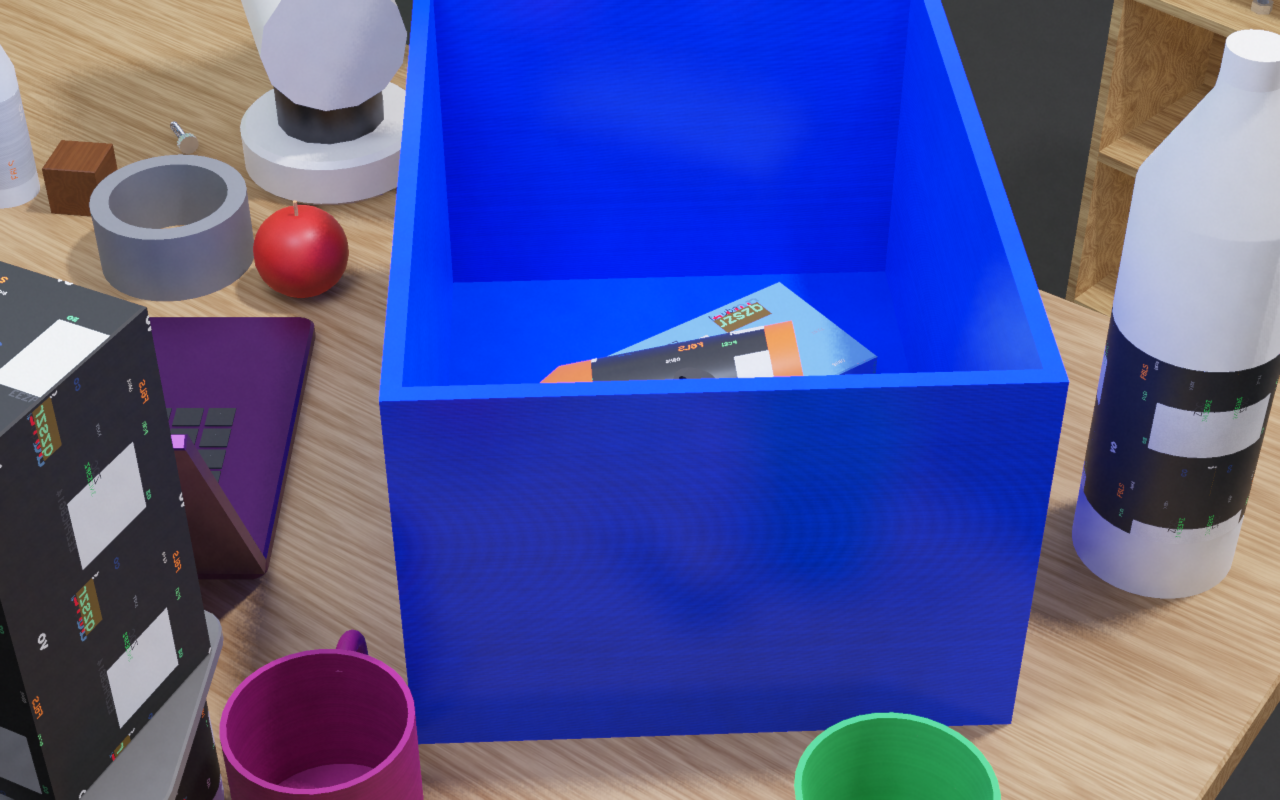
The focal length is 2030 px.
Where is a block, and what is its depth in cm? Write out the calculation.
Position in the image: (76, 175)
Edge pixels: (76, 214), (82, 142)
Apparent span = √((82 − 76)² + (214 − 142)²) = 72 px
True span ≈ 4.9 cm
Distance from the camera = focal length × true span ÷ apparent span = 2030 × 4.9 ÷ 72 = 138.2 cm
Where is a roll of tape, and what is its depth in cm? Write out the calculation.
Position in the image: (178, 250)
Edge pixels: (96, 240), (249, 215)
Apparent span = √((249 − 96)² + (240 − 215)²) = 155 px
True span ≈ 9.7 cm
Distance from the camera = focal length × true span ÷ apparent span = 2030 × 9.7 ÷ 155 = 127.0 cm
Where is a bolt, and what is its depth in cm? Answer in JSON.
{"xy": [184, 139], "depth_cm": 143.4}
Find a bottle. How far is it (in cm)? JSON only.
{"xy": [1190, 342], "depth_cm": 99.0}
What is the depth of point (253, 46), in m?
1.56
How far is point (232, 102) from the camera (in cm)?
149.8
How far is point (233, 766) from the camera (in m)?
0.90
